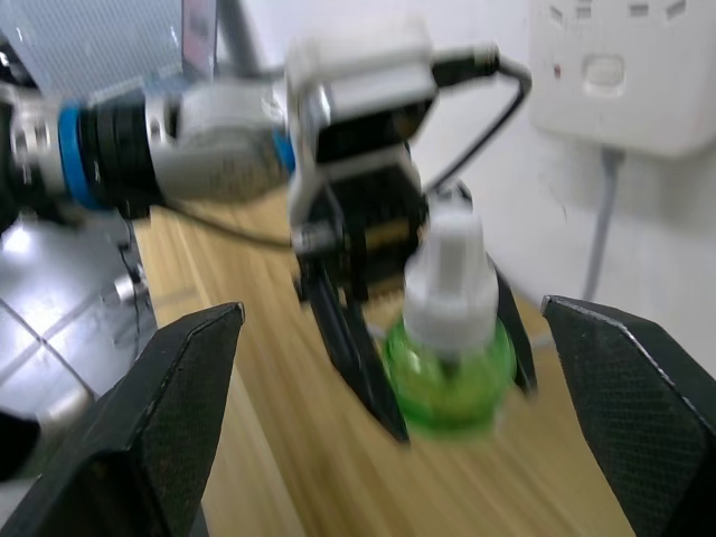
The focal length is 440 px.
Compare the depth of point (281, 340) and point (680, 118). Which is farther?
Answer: point (281, 340)
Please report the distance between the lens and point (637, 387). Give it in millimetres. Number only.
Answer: 71
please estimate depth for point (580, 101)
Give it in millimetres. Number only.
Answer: 226
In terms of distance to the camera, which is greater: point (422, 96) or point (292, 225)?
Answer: point (292, 225)
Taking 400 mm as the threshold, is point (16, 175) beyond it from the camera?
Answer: Nope
